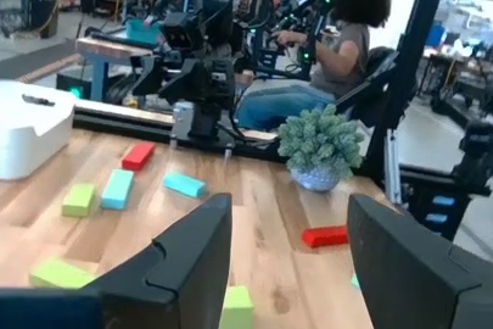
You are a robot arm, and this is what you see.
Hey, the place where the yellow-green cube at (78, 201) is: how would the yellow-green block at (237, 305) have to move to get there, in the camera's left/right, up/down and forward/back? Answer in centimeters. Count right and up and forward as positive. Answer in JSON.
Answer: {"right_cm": -20.4, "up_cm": 7.6, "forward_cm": 12.7}
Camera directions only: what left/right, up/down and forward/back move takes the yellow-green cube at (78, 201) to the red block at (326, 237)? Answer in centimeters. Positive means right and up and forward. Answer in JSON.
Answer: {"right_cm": 31.5, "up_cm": -5.5, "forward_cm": 5.0}
